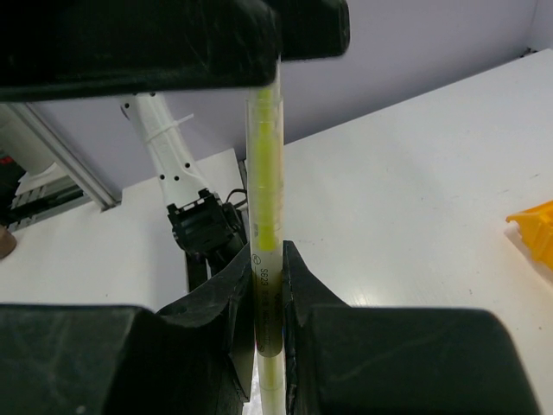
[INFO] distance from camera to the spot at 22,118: 23.2 inches
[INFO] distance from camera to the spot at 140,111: 16.8 inches
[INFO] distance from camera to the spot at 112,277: 23.8 inches
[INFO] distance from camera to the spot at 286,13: 3.3 inches
